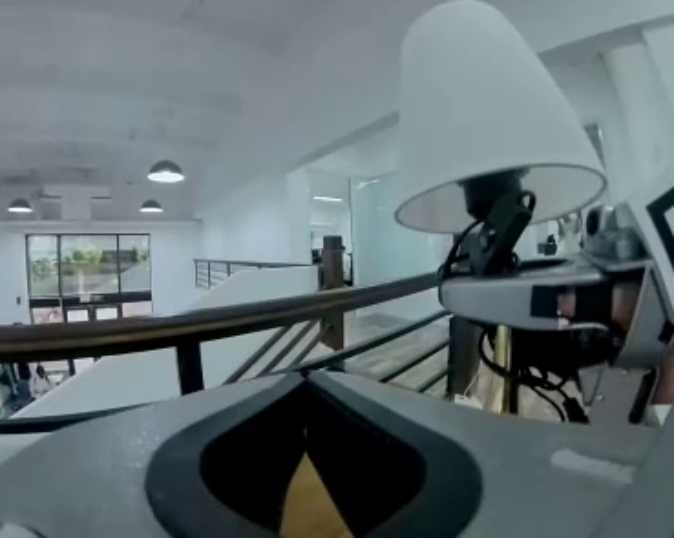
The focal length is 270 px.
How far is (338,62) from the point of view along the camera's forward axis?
2.253m

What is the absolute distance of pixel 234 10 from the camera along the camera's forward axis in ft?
6.853

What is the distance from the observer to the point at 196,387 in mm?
653

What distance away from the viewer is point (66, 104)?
8.576 feet

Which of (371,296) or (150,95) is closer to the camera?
(371,296)

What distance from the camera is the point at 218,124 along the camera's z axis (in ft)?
14.347

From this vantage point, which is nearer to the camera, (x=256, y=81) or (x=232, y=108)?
(x=256, y=81)

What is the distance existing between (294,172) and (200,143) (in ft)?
8.935

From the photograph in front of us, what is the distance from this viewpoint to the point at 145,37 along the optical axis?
6.874 feet

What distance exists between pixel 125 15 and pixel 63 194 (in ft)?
14.643

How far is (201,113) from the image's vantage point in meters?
3.956

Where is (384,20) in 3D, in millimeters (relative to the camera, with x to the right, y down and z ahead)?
(452, -2075, 1792)

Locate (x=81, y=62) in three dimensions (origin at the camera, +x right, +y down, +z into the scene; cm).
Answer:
(-321.0, -256.6, 204.2)

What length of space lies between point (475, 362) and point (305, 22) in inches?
149.42

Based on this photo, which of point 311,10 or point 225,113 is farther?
point 225,113

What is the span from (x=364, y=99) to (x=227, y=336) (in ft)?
7.337

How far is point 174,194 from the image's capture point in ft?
18.684

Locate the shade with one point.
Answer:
(488, 123)
